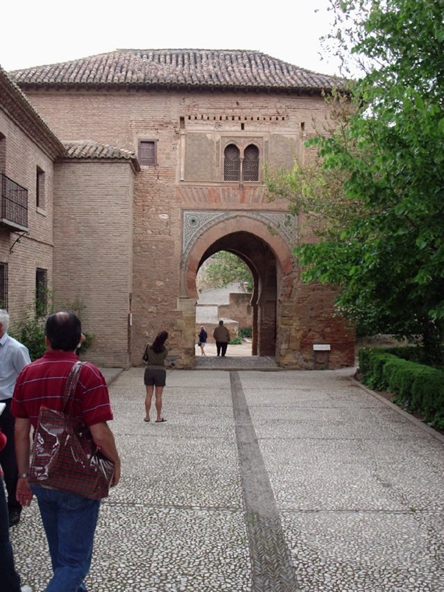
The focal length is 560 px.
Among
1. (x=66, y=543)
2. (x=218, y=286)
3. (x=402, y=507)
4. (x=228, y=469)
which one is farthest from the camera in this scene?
(x=218, y=286)

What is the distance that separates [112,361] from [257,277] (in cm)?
880

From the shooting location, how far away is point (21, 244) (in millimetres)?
12148

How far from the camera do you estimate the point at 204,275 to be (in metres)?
51.3

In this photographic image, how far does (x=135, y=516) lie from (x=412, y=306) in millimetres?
5113

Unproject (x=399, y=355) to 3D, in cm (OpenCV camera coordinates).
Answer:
(449, 151, 1416)

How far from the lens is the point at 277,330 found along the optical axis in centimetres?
1723

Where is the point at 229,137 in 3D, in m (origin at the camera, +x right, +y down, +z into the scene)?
(0.23, -4.65, 16.34)

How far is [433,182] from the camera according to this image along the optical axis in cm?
602

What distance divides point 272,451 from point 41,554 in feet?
11.7

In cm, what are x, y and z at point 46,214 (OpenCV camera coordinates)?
(-445, -207, 1415)

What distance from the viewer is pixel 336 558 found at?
3879 millimetres

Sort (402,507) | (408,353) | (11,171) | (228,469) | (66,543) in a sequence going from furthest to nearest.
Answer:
(408,353) > (11,171) > (228,469) > (402,507) > (66,543)

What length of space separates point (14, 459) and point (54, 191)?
467 inches

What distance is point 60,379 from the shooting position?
2.63m

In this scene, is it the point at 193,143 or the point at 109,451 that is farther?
the point at 193,143

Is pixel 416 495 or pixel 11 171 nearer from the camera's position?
pixel 416 495

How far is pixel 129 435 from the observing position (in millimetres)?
7473

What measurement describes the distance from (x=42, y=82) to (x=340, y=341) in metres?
11.3

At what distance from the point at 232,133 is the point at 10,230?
25.4ft

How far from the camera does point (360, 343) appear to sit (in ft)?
73.4

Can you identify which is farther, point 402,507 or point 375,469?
point 375,469

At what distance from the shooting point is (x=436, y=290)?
7.16 m
